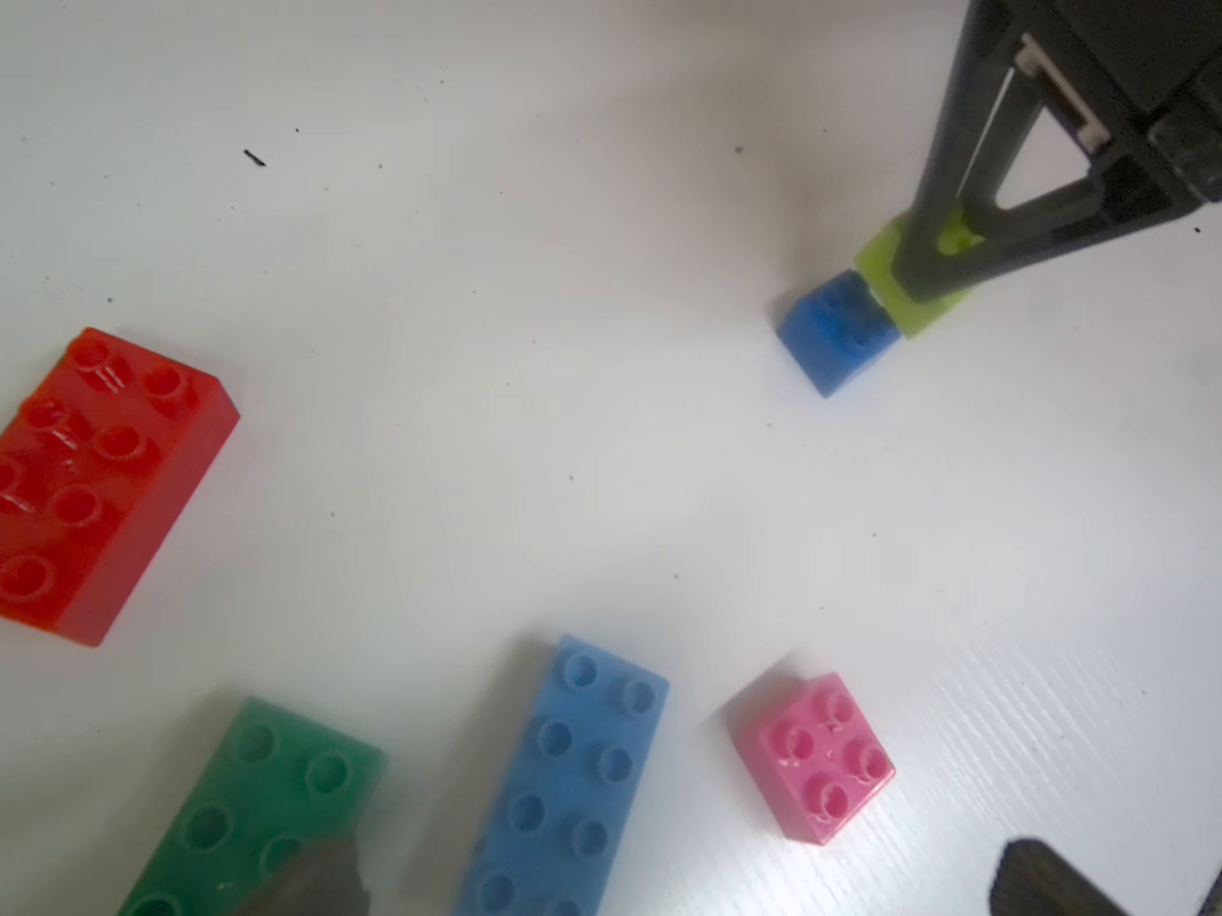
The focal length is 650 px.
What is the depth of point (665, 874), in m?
0.17
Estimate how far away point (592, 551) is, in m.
0.20
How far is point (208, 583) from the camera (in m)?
0.16
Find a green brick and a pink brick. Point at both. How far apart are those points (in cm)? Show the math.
Green brick: pixel (284, 787), depth ≈ 13.8 cm
Pink brick: pixel (814, 755), depth ≈ 17.7 cm
Offset in the image plane ≈ 12.1 cm
Depth offset = 17.7 − 13.8 = 3.9 cm
Distance = √(offset in the image plane² + depth offset²) = √(12.1² + 3.9²) = 12.7 cm
